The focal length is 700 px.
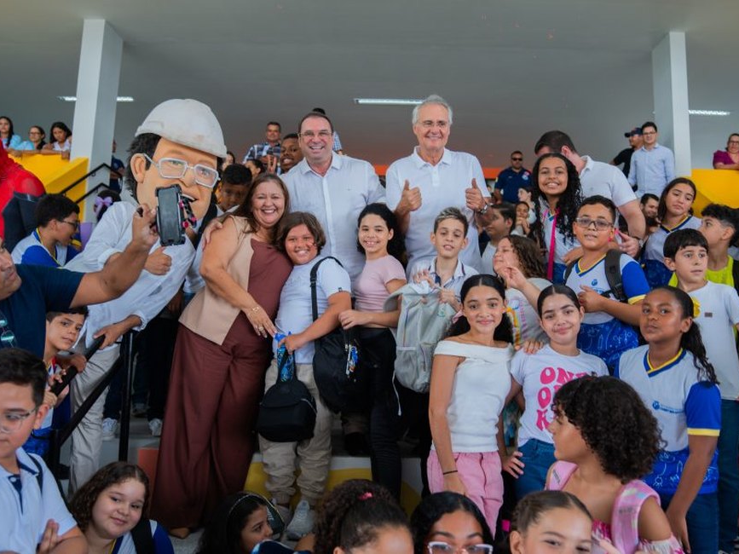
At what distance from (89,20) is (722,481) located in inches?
327

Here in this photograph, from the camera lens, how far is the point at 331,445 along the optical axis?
3.56 meters

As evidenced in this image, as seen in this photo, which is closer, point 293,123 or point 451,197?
point 451,197

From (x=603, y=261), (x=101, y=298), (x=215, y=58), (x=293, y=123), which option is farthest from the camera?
(x=293, y=123)

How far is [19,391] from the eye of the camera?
187cm

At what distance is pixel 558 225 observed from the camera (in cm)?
384

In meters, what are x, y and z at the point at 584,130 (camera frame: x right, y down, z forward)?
(3.86, -2.63, 12.38)

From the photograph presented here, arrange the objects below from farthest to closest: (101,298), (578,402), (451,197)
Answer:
(451,197) > (101,298) > (578,402)

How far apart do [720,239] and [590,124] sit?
856 cm

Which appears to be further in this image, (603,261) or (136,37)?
(136,37)

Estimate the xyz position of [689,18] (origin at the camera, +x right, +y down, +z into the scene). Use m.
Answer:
(3.71, -2.99, 7.91)

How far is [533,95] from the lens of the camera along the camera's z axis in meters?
10.7

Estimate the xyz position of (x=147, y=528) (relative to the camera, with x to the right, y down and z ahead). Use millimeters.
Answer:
(-885, 1008, 2827)

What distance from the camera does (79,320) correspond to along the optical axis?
2.99 meters

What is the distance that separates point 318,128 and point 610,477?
2682 mm

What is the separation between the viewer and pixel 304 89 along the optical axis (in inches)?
421

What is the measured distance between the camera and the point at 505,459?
2.91 meters

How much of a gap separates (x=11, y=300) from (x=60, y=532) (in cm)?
75

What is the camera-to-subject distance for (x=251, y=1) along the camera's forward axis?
7.75 meters

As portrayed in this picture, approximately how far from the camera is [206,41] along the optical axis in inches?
350

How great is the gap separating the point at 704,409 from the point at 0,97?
12.9 metres

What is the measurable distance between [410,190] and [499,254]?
0.64 meters
